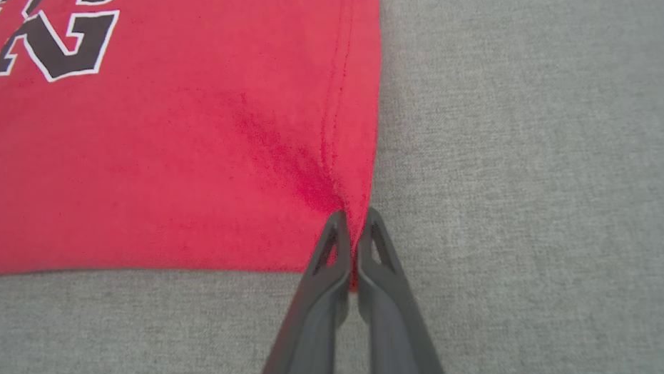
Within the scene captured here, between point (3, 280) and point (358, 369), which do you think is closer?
point (358, 369)

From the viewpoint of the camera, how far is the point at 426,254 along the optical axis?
0.120m

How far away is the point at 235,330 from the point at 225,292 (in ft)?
0.046

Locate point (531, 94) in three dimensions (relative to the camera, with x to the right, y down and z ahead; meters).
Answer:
(0.077, -0.036, 0.131)

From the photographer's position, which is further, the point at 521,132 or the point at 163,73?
the point at 163,73

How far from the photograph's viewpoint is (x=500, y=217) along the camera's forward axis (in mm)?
119

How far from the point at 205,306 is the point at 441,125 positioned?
11.1 cm

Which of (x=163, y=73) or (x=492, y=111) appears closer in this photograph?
(x=492, y=111)

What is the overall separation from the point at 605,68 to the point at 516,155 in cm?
5.2

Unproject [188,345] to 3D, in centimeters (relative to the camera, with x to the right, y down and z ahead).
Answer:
(-5.2, 5.7, 12.8)

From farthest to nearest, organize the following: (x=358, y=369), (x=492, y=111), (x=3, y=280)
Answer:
(x=3, y=280), (x=492, y=111), (x=358, y=369)

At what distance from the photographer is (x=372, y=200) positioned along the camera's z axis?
13.0 cm

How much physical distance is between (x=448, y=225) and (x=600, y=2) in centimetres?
11.9

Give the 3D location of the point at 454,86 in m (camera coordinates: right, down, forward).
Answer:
(0.049, -0.040, 0.138)

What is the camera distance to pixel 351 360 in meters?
0.112

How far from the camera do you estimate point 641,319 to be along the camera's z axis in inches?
3.97

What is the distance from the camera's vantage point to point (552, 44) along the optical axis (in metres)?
0.137

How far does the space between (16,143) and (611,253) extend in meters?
0.249

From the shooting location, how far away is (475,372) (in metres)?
0.107

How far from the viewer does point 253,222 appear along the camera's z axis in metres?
0.132

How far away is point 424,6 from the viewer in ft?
0.510

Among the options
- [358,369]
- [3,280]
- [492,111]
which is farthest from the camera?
[3,280]

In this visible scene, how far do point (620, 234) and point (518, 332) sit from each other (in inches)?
1.87
